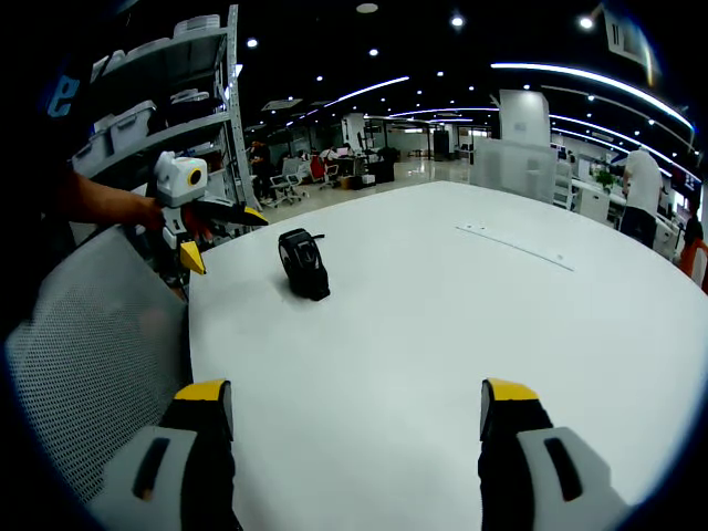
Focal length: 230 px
Find the distance between pixel (499,120) and the camera.
(A) 383.6 centimeters
(B) 198.8 centimeters
(A)
how much further is pixel (324,113) than pixel (342,219) from the cam
(A) 290.4 centimeters
(B) 735.4 centimeters
(C) 462.2 centimeters
(C)
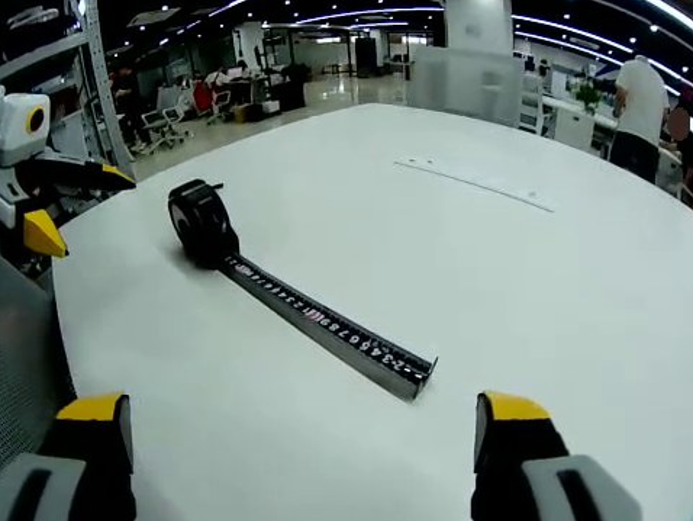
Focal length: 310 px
Find the distance between pixel (309,267) and the camera.
(A) 31.1 centimeters
(B) 65.9 centimeters
(A)
how much further is pixel (344,301) than pixel (431,424) from the cam
(A) 9.3 centimeters
(B) 13.3 centimeters
(A)
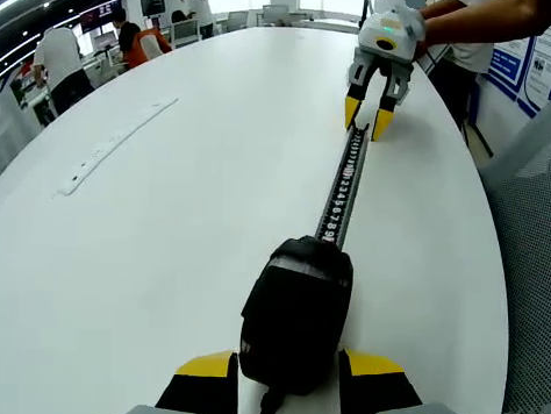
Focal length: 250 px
Find the distance between pixel (243,70) and the camera.
(A) 99.4 centimeters
(B) 299.4 centimeters
(C) 57.3 centimeters
(D) 172.5 centimeters
(C)
how much further is pixel (243,257) than pixel (309,408) from the cam
(A) 16.2 centimeters
(B) 8.4 centimeters
(B)
